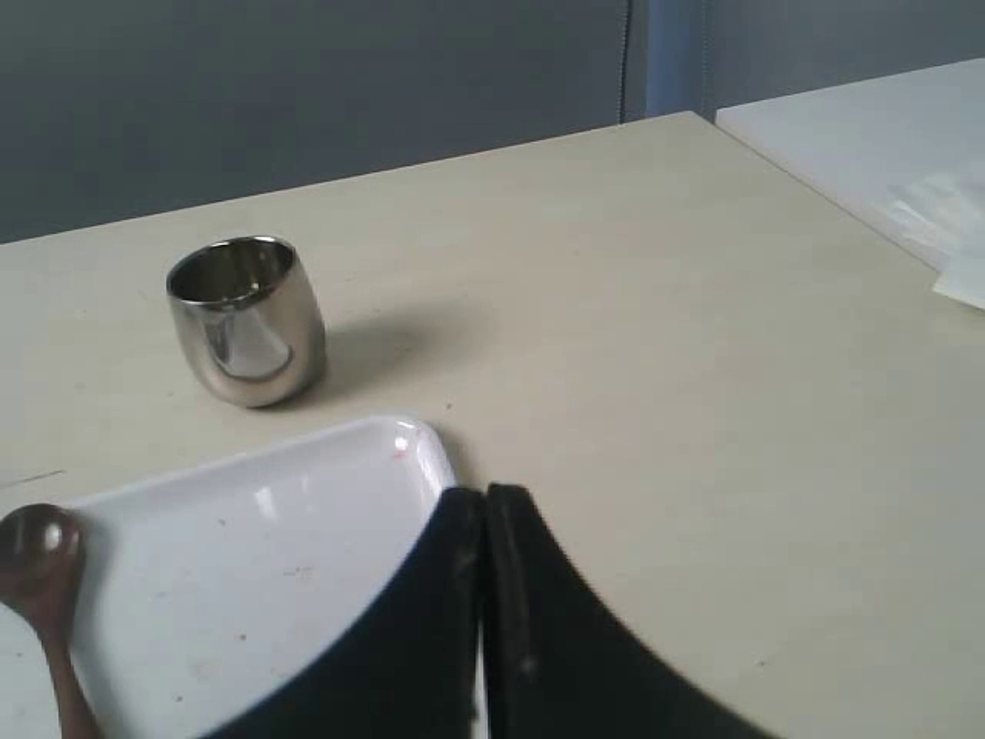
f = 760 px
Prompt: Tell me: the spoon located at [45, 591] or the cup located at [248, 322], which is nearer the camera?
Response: The spoon

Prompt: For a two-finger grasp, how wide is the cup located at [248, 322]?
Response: 7.2 centimeters

